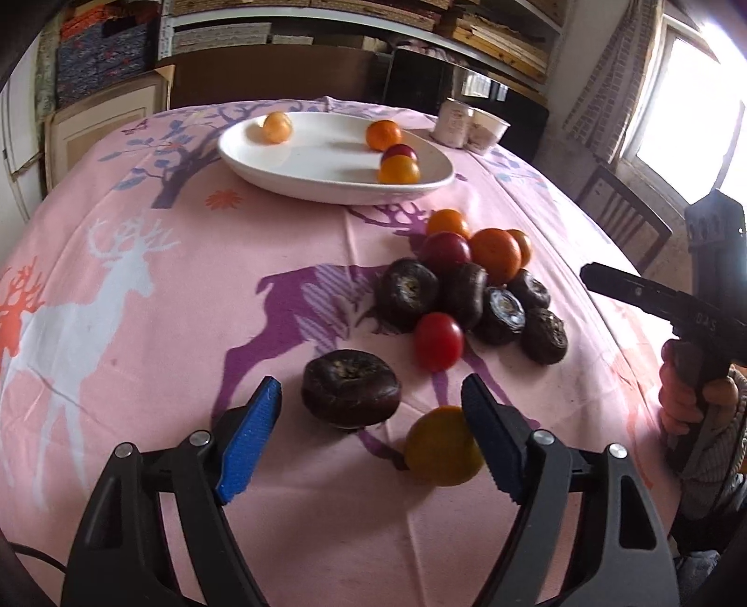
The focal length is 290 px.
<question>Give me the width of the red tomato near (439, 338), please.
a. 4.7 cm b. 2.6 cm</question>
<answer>b</answer>
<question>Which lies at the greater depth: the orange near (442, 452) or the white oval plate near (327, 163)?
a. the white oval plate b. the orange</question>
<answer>a</answer>
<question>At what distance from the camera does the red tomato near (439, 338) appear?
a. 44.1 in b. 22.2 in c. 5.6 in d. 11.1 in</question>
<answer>c</answer>
